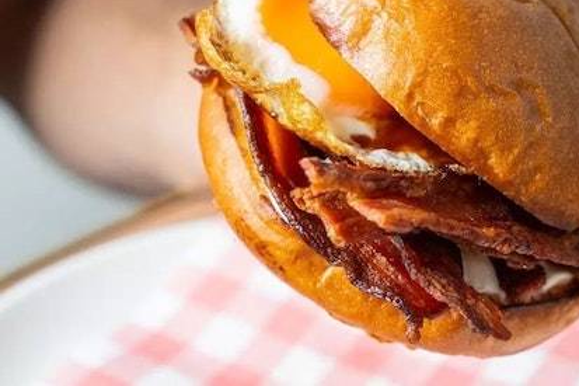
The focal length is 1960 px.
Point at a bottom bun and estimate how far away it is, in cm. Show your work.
Location: (334, 280)
Edges: (202, 153), (511, 353)
Size in the image = sqrt((511 - 202)^2 + (353 - 153)^2) = 368 px
True size: about 8.5 cm
Depth = focal length * true size / size in the image = 1960 * 8.5 / 368 = 45.3 cm
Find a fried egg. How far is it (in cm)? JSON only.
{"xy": [292, 45], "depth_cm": 44.6}
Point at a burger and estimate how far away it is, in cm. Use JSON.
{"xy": [410, 111], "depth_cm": 42.5}
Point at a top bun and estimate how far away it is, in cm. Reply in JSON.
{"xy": [467, 35], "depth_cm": 43.1}
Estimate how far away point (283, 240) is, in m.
0.447
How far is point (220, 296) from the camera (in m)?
0.599
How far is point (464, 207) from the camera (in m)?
0.436
